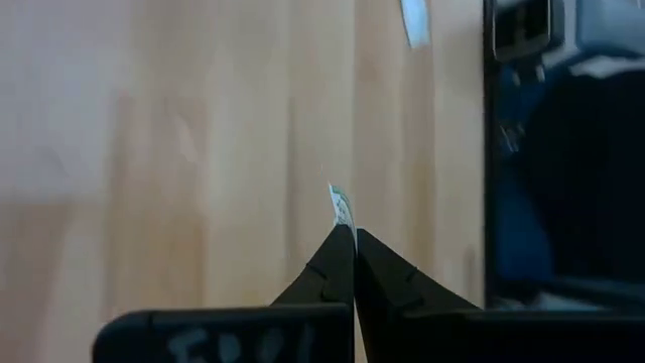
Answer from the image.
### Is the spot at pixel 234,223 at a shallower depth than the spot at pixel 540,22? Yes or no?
Yes

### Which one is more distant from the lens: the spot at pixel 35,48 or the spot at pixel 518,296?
The spot at pixel 518,296

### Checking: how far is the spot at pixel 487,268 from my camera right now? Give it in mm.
282 mm

